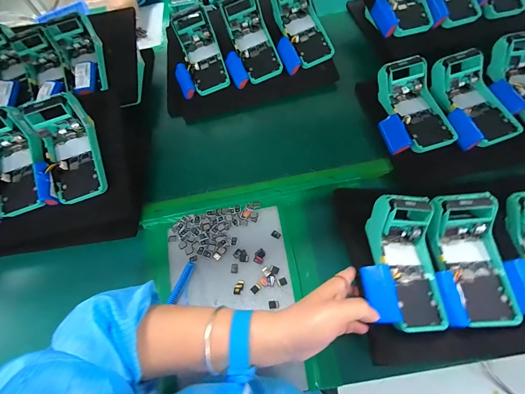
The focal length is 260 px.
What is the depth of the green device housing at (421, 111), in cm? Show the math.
Endpoints: (388, 63), (426, 152)
Real size ≈ 17.4 cm
Size in pixels = sqrt((426 - 388)^2 + (152 - 63)^2) = 97 px
Distance = focal length * real size / size in pixels = 260 * 17.4 / 97 = 46.6 cm
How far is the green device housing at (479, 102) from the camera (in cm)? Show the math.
Endpoints: (447, 55), (494, 144)
Real size ≈ 17.2 cm
Size in pixels = sqrt((494 - 447)^2 + (144 - 55)^2) = 101 px
Distance = focal length * real size / size in pixels = 260 * 17.2 / 101 = 44.3 cm
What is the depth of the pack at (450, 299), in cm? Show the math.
Endpoints: (444, 270), (461, 328)
Real size ≈ 7.9 cm
Size in pixels = sqrt((461 - 444)^2 + (328 - 270)^2) = 60 px
Distance = focal length * real size / size in pixels = 260 * 7.9 / 60 = 34.2 cm
